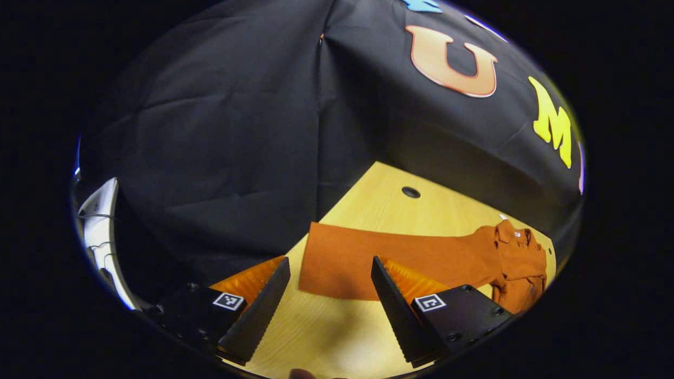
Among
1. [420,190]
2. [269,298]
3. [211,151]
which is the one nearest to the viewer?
[269,298]

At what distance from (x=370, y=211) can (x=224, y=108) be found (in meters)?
0.472

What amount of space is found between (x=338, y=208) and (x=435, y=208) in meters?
0.255

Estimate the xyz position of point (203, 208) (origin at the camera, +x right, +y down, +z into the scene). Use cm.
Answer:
(-42.5, 6.6, 42.1)

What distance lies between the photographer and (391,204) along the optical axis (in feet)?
1.243

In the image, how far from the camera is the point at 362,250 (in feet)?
0.784

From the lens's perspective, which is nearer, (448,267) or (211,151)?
(448,267)

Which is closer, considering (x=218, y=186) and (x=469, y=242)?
(x=469, y=242)

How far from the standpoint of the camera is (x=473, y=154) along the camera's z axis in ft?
1.292

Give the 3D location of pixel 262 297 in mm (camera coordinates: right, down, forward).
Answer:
(-45, 74, 77)

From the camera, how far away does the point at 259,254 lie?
63.1cm

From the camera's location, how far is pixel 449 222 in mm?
342

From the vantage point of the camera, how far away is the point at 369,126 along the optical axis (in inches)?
20.75

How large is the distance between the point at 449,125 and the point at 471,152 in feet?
0.383

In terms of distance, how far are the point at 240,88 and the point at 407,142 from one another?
530 mm

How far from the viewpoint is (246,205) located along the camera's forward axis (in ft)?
1.691

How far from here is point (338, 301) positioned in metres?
0.164
